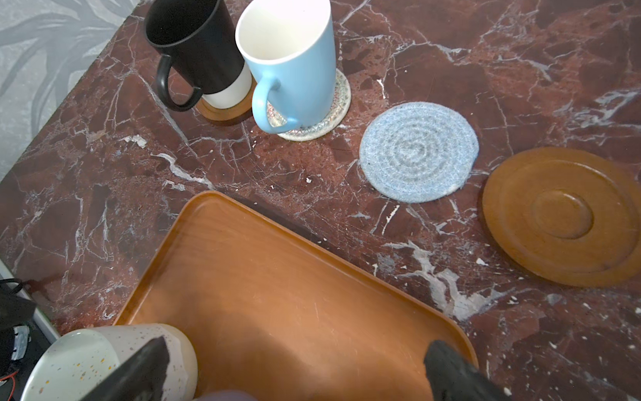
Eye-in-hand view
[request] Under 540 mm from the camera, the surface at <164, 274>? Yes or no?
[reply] Yes
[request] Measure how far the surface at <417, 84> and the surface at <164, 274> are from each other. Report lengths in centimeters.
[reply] 34.6
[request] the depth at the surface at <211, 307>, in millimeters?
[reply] 255
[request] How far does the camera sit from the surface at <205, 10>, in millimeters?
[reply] 285
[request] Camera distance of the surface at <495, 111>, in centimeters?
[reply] 28.0
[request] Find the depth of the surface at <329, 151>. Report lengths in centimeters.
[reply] 29.6
